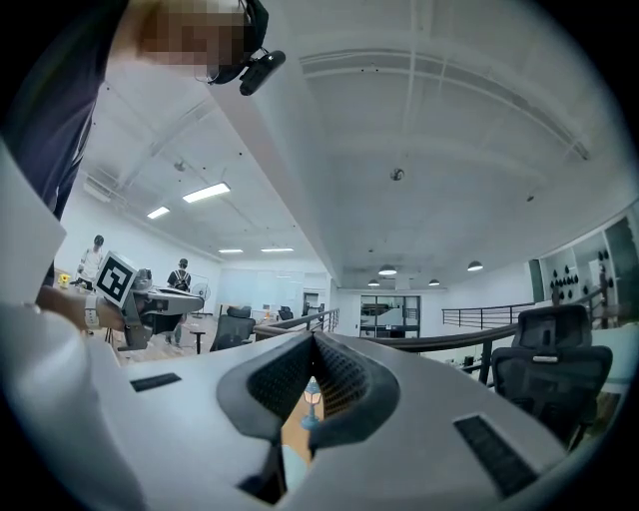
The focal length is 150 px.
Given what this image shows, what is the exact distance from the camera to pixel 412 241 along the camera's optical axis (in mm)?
4190

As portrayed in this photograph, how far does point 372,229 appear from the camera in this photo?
12.879ft

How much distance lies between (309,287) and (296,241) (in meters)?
1.698

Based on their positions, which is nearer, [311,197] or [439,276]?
[311,197]

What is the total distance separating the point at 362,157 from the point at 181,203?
4458 millimetres

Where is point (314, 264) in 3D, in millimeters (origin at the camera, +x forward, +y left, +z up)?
(5423, 155, -308)

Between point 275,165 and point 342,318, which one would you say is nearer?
point 275,165

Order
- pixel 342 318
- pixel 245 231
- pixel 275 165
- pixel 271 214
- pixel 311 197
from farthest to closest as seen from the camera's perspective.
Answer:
pixel 342 318 > pixel 245 231 > pixel 271 214 > pixel 311 197 > pixel 275 165

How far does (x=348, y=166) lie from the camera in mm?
2349

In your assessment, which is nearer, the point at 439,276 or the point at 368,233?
the point at 368,233

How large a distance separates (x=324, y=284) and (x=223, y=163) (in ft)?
15.069

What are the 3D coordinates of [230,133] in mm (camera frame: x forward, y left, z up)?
(1750, 1363, 1911)

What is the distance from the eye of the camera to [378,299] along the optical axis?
6.305 m

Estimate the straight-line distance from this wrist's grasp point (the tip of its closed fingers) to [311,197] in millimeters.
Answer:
1786

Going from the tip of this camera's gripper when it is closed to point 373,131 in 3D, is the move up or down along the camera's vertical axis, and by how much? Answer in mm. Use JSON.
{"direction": "up", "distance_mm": 1856}

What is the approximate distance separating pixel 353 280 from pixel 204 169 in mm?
6253

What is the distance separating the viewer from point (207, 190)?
2.016 m

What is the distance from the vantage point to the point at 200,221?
3934mm

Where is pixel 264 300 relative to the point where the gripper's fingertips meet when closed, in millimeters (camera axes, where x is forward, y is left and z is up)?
(4509, 1741, -1383)

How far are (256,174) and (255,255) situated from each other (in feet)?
10.541

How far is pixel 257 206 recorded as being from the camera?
11.443ft

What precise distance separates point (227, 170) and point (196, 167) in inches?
25.89

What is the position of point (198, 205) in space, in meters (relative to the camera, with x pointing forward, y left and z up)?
(3.231, 3.144, 1.349)

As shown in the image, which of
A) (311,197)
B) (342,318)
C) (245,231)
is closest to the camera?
(311,197)

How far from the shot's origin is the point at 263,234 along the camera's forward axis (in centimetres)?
476.8

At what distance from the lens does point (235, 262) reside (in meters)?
5.149

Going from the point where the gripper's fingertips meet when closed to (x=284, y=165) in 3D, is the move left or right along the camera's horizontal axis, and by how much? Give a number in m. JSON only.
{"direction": "left", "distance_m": 0.252}
